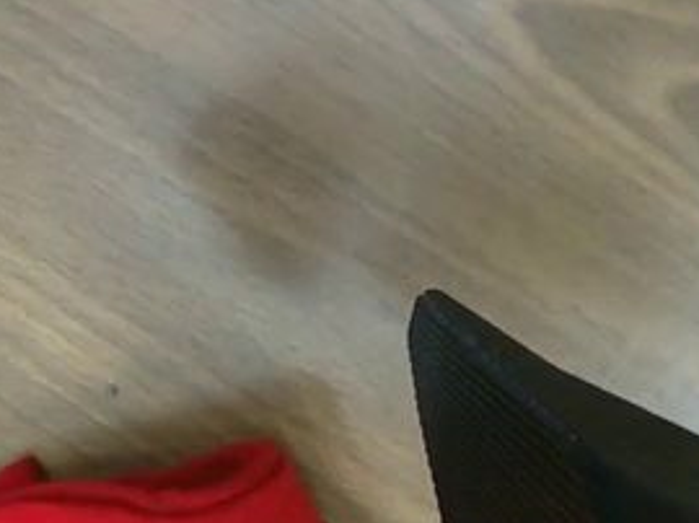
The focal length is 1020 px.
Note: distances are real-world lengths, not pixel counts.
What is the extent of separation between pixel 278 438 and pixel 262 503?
0.01 meters

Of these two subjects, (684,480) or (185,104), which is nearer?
(684,480)

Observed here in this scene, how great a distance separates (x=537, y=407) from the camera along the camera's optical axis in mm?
103

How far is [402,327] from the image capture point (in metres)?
0.19

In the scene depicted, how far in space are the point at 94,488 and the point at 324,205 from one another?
0.08 metres

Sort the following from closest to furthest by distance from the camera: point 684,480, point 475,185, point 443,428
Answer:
point 684,480 → point 443,428 → point 475,185

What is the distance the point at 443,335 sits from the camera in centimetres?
13.7

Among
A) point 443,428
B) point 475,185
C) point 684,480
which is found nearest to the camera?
point 684,480

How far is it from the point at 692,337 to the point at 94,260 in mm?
110

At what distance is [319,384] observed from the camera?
0.20 metres

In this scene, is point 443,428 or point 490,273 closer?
point 443,428

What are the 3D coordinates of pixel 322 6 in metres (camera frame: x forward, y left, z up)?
(0.174, 0.005, 0.044)

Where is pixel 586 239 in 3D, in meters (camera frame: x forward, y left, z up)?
(0.177, -0.039, 0.004)

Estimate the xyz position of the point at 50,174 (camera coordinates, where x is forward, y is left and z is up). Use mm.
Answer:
(197, 60, 17)

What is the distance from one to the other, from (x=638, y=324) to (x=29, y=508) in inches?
5.01

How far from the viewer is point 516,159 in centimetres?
17.5

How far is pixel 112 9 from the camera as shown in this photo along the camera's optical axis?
0.18 meters

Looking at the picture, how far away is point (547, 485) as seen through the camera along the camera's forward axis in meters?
0.10

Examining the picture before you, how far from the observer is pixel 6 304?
20.9 cm

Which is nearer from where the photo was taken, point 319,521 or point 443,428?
point 443,428

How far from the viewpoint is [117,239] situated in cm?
19.8

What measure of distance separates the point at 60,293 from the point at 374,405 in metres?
0.07

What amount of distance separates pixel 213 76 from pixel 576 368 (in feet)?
0.27
